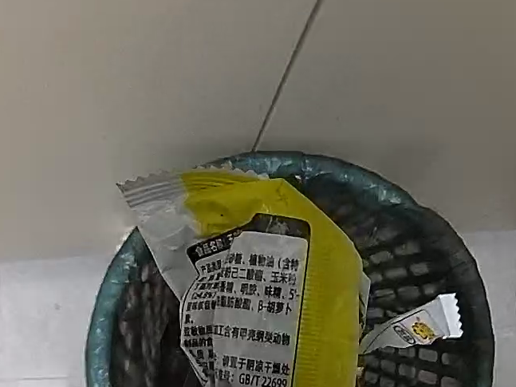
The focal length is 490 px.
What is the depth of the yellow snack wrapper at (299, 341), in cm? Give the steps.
Real span ≈ 3.3 cm
Edges: (195, 369), (359, 325)
Span in pixels = √((359 − 195)² + (369 − 325)²) = 170 px
Distance = focal length × real span / span in pixels = 490 × 3.3 / 170 = 9.5 cm
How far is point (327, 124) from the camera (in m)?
0.314
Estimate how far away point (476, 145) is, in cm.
37.2
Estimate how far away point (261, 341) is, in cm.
8.7
